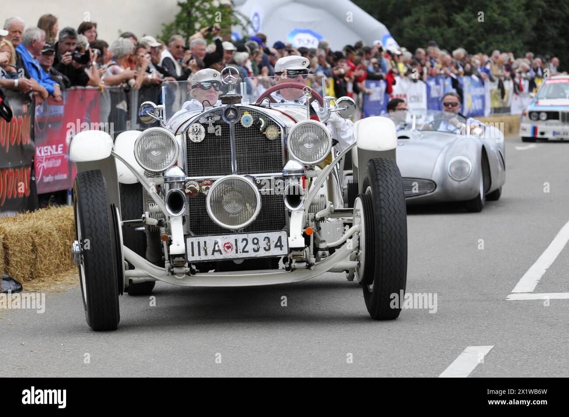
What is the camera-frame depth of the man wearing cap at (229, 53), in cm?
1418.8
